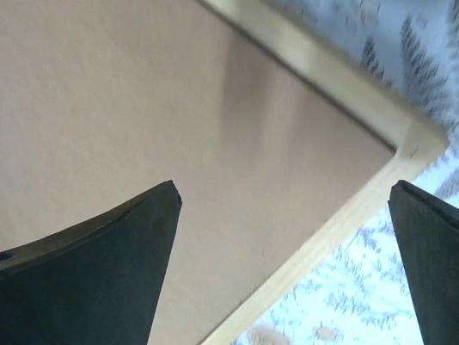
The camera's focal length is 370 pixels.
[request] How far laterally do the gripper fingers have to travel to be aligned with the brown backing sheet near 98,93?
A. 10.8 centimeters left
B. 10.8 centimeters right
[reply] A
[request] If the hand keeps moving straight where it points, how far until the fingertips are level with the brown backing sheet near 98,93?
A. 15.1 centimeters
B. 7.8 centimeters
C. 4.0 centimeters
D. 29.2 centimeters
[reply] B
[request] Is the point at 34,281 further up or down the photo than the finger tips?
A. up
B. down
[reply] B
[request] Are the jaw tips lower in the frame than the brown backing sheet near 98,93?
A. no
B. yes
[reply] B
